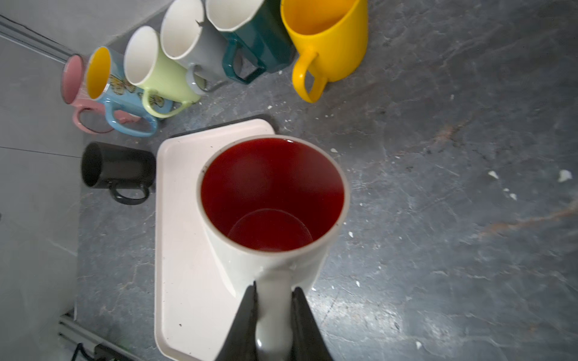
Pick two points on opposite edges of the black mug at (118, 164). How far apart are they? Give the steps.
Physical size ≈ 9.2 cm
Edge pixels: (112, 197), (122, 146)
Size in the image = √((122 − 112)² + (197 − 146)²) = 52 px
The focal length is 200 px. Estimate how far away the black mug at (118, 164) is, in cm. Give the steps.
Distance = focal length × physical size ÷ size in the image = 200 × 9.2 ÷ 52 = 35.4 cm
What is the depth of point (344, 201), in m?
0.102
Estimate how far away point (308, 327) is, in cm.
6.4
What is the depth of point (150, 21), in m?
0.477
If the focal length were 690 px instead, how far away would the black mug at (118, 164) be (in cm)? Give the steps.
Distance = focal length × physical size ÷ size in the image = 690 × 9.2 ÷ 52 = 122.1 cm
